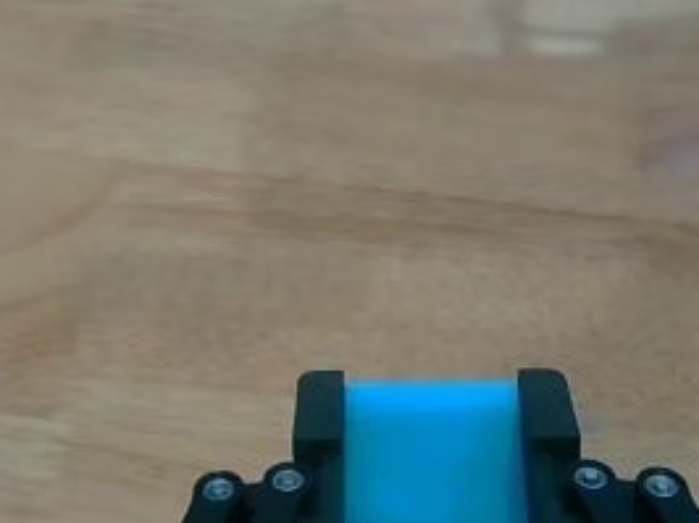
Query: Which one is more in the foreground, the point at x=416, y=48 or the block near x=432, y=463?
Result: Closer: the block near x=432, y=463
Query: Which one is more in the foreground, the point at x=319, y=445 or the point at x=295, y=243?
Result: Closer: the point at x=319, y=445
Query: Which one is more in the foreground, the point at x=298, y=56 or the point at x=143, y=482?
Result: Closer: the point at x=143, y=482
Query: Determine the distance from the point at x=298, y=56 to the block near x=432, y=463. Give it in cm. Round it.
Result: Close to 18cm.
